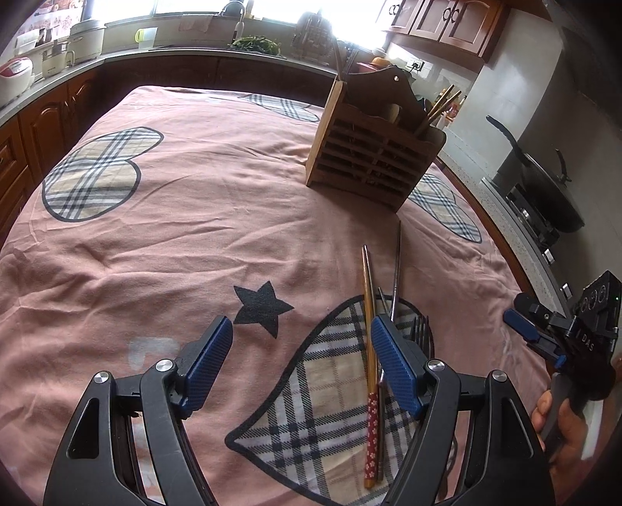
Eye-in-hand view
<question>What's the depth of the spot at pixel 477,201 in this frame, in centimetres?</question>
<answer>47.8 cm</answer>
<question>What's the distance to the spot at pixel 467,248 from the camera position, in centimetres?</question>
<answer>32.9 cm</answer>
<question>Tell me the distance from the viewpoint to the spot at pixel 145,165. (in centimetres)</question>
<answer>22.8 cm</answer>
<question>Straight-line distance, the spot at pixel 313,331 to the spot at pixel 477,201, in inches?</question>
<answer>22.5 in</answer>
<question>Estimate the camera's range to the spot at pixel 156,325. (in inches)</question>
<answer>5.4 in</answer>
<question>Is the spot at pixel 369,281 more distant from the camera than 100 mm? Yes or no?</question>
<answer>yes</answer>
